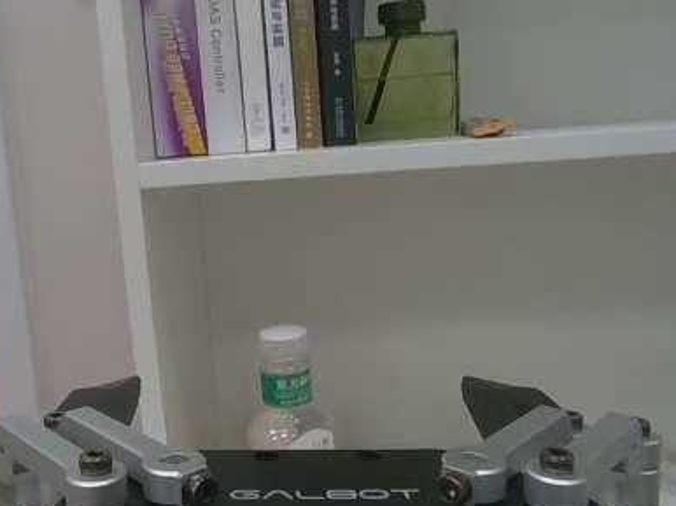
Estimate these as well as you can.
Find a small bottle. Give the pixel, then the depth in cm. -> 281,387, 54.2 cm
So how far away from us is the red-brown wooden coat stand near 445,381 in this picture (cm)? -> No red-brown wooden coat stand visible
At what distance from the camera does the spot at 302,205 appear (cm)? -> 73.9
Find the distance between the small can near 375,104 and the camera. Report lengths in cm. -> No small can visible
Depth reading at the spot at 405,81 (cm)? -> 59.5
